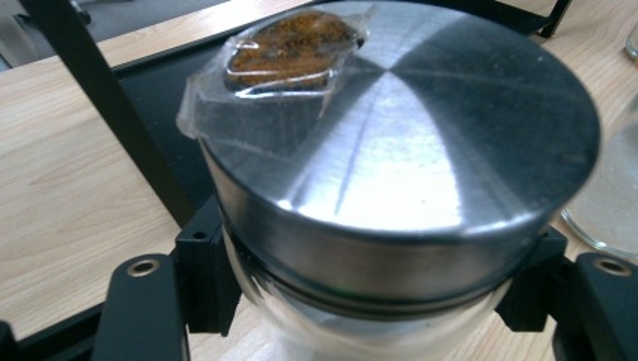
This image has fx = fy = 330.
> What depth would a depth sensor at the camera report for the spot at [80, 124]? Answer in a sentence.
The depth is 24.0 cm.
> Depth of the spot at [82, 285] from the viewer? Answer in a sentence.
The depth is 15.4 cm.
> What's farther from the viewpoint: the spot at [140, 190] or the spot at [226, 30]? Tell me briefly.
The spot at [226, 30].
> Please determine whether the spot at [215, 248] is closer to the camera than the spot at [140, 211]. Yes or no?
Yes.
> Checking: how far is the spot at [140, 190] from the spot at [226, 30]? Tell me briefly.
Approximately 19.4 cm.
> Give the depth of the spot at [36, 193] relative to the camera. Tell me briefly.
Approximately 19.4 cm.
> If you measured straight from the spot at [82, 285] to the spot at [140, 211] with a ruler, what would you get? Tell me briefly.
4.5 cm or so.
